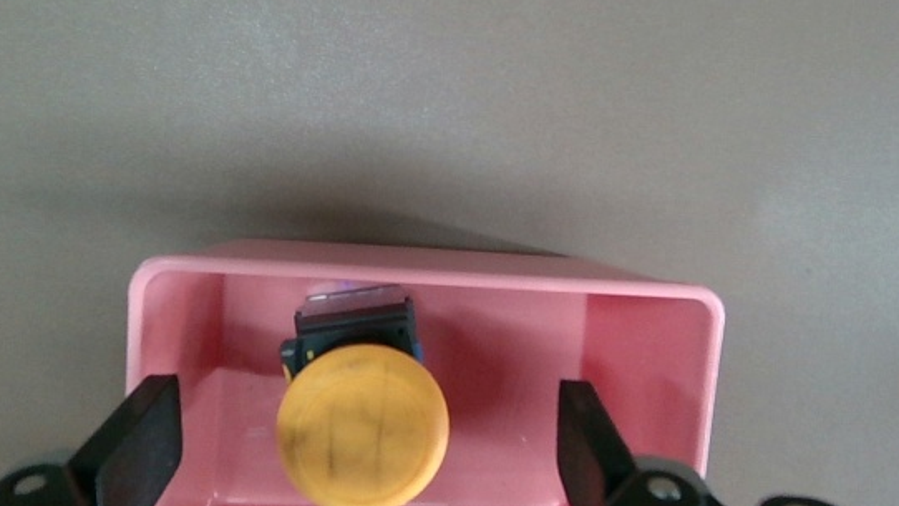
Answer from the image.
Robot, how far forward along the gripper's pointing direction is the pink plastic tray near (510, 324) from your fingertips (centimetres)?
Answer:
~6.2 centimetres
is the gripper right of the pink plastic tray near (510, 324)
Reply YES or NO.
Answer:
NO
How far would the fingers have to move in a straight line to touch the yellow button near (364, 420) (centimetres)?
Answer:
~2.3 centimetres
